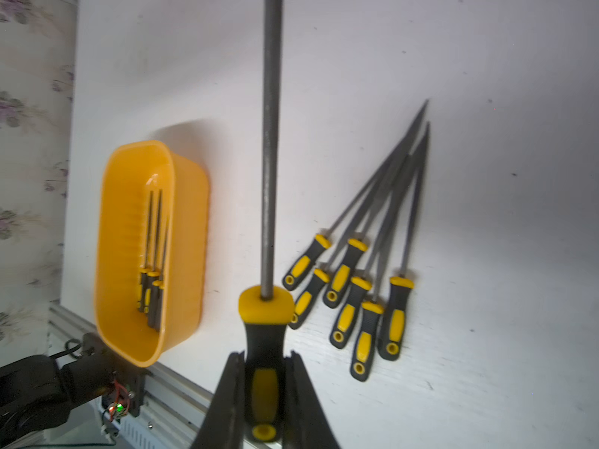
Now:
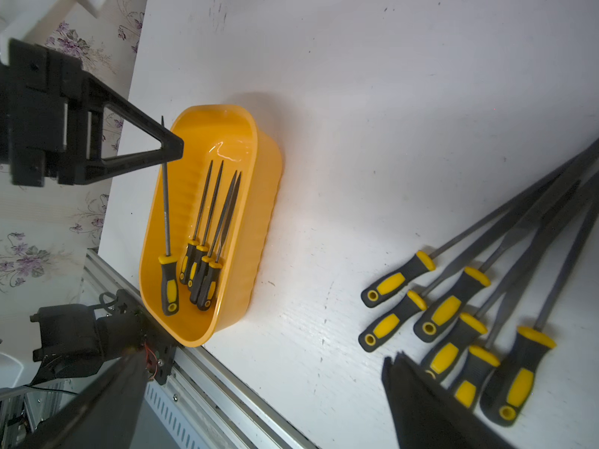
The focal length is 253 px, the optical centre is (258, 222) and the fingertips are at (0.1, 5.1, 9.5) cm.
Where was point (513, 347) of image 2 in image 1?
[390, 295]
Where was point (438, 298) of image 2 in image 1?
[335, 269]
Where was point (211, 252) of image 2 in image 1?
[162, 275]
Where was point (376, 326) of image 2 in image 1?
[296, 305]
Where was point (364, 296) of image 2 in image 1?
[284, 282]
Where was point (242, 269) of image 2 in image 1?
[183, 283]
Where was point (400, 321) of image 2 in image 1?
[312, 296]
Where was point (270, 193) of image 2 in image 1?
[200, 211]
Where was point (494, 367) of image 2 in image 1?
[380, 314]
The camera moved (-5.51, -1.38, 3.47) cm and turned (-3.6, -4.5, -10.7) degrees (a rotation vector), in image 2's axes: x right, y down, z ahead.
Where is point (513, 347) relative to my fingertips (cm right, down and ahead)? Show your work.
Same point in image 1: (390, 295)
Lens distortion: small
With the camera's turn undone = (390, 295) rotated by (3.6, 4.5, 10.7) degrees = (398, 306)
Disparity in x = 398 − 513 = -115 px
Pixels from centre = 398 − 258 = 140 px
Depth = (focal length × move right − pixels from centre × move ahead) ÷ disparity = (253 × (-5.51) − 140 × 3.47) ÷ (-115) = (-1394.03 − 485.8) ÷ (-115) = -1879.83 ÷ (-115) = 16.3 cm
Right of the camera ≈ 16.5 cm
Down from the camera ≈ 7.6 cm
From the fingertips = (right, down, depth) − fingertips = (16.5, 7.6, 16.3) − (0.1, 5.1, 9.5) = (16.4, 2.5, 6.8) cm
Between the fingers? no
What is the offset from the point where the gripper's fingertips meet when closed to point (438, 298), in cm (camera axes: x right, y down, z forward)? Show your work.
Same point in image 1: (335, 269)
Lens distortion: small
With the camera's turn undone = (335, 269) rotated by (3.6, 4.5, 10.7) degrees = (347, 269)
Disparity in x = 347 − 438 = -91 px
Pixels from centre = 347 − 258 = 89 px
Depth = (focal length × move right − pixels from centre × move ahead) ÷ disparity = (253 × (-5.51) − 89 × 3.47) ÷ (-91) = (-1394.03 − 308.83) ÷ (-91) = -1702.86 ÷ (-91) = 18.7 cm
Right of the camera ≈ 13.4 cm
Down from the camera ≈ 5.2 cm
From the fingertips = (right, down, depth) − fingertips = (13.4, 5.2, 18.7) − (0.1, 5.1, 9.5) = (13.3, 0.1, 9.2) cm
Between the fingers? no
